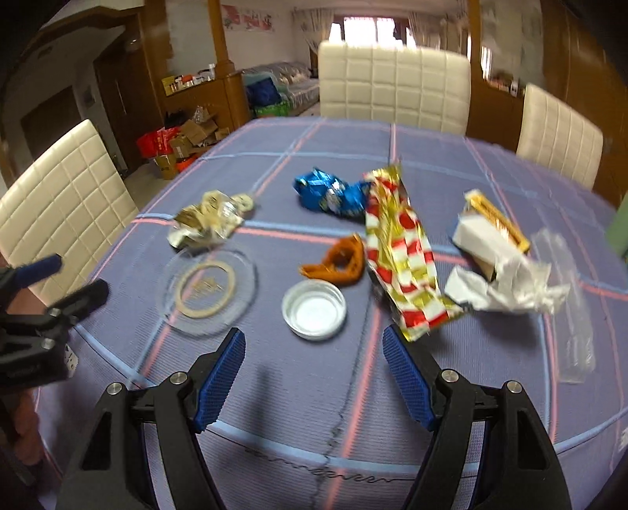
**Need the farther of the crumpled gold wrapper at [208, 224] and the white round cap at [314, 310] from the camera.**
the crumpled gold wrapper

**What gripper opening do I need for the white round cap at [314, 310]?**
4.2cm

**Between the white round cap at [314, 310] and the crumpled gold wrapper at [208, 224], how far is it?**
12.6cm

